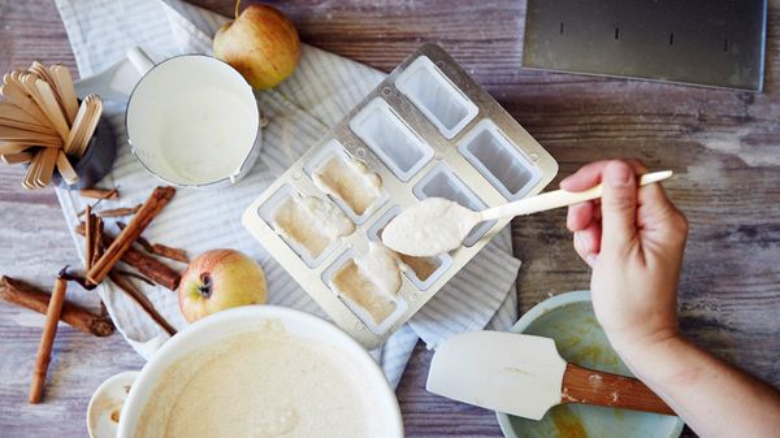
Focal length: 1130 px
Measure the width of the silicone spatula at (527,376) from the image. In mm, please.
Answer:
About 64mm
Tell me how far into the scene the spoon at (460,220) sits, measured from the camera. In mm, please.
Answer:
About 892mm
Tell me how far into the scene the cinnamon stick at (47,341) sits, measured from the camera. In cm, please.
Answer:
About 95.6cm
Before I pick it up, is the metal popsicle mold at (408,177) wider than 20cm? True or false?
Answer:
False
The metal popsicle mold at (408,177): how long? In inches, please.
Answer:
About 8.6in
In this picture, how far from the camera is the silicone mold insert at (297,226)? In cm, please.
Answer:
About 92.2cm
